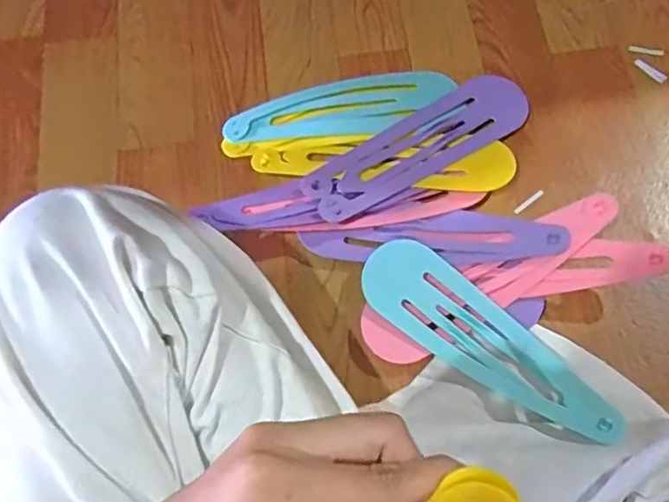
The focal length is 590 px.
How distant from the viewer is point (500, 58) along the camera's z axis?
2.175 ft

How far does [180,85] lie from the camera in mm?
687

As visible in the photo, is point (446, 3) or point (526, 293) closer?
point (526, 293)

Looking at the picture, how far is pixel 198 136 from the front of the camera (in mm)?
666

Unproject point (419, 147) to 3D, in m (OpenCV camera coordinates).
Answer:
(0.091, -0.110, 0.618)

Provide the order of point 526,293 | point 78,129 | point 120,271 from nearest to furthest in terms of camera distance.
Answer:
1. point 120,271
2. point 526,293
3. point 78,129

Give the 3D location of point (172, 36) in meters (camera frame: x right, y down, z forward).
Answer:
(-0.186, -0.250, 0.706)

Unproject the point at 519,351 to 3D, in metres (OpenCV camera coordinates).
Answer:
(0.170, 0.091, 0.531)

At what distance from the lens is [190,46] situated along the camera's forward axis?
0.70 meters

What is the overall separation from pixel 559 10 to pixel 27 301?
63.5 centimetres

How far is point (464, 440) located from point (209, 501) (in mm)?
317

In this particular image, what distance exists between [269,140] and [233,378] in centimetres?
29.2

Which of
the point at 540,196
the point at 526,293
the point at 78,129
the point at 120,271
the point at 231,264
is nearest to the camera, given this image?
the point at 120,271

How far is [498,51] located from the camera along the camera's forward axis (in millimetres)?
667

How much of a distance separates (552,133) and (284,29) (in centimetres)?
33.5

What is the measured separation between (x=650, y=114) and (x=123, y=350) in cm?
58.1

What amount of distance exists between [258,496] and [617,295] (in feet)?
1.60

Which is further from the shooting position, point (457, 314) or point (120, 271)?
point (457, 314)

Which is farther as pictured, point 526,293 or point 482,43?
point 482,43

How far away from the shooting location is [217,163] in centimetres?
65.2

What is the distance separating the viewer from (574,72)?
0.66 m

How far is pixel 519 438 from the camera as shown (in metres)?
0.48

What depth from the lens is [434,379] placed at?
55.8 centimetres
